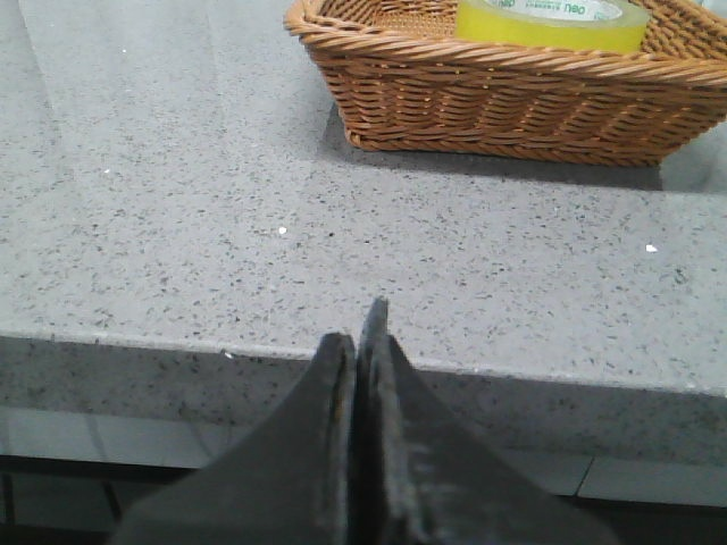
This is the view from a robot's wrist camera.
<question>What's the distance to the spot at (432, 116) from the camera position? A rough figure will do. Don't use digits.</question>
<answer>two hundred eighty-two millimetres</answer>
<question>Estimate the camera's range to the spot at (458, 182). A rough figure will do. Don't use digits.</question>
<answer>two hundred eighty-two millimetres</answer>
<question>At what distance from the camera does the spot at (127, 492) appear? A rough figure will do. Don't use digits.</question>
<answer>one hundred ninety-eight millimetres</answer>
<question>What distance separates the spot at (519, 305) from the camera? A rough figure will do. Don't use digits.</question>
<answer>two hundred six millimetres</answer>
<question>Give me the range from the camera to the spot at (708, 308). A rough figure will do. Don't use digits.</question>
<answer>two hundred eleven millimetres</answer>
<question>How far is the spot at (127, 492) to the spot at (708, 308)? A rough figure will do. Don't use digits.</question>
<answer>two hundred twenty-two millimetres</answer>
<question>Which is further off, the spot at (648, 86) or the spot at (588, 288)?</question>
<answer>the spot at (648, 86)</answer>
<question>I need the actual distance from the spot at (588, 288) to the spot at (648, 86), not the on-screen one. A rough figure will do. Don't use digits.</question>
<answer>one hundred one millimetres</answer>
